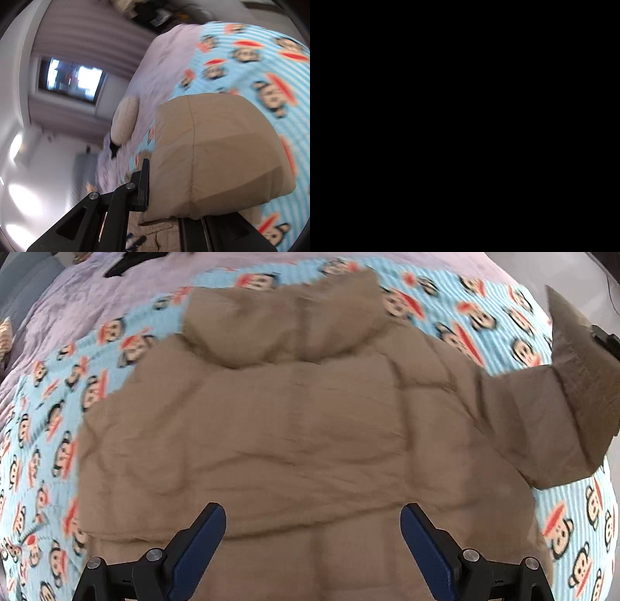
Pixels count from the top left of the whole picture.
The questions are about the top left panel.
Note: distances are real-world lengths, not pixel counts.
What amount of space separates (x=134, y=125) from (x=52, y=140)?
6.784 feet

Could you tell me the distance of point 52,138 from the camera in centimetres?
173.8

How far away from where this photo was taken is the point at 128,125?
724 millimetres

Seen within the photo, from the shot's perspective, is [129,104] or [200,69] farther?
[129,104]

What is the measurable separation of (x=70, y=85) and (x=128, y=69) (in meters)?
1.176

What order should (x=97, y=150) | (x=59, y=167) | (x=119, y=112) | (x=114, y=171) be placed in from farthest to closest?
1. (x=97, y=150)
2. (x=59, y=167)
3. (x=114, y=171)
4. (x=119, y=112)

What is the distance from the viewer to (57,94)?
1.662 meters

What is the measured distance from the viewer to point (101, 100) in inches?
71.74

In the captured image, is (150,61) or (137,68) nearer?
(150,61)

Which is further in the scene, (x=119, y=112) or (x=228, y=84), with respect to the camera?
(x=119, y=112)

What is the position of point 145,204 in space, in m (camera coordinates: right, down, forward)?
(-0.004, 0.043, 0.063)

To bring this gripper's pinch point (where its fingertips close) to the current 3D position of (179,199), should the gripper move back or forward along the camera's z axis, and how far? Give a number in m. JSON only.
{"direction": "back", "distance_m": 0.075}

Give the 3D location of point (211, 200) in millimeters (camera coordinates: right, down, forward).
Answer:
(29, 33, 46)

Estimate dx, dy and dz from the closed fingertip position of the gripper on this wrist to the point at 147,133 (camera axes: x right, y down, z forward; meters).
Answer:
(-0.022, -0.033, 0.425)

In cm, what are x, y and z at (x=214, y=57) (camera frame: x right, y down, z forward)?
(16.6, -19.9, 23.7)

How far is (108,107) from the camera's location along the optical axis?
1.929 metres

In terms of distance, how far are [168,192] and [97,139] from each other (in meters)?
2.413

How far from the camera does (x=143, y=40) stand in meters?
1.244

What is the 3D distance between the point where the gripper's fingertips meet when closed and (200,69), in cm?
30.8

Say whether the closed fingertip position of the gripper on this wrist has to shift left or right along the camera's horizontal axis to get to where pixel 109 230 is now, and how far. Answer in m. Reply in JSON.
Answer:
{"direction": "left", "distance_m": 0.020}

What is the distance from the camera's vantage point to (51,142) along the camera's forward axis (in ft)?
5.470

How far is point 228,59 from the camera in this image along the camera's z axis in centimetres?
19.5

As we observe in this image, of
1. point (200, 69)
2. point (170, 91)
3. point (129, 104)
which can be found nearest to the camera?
point (200, 69)

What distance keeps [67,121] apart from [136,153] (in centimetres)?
187.5

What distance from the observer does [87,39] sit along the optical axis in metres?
1.036

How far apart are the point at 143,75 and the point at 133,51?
809 mm

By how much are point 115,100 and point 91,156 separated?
1.037 meters
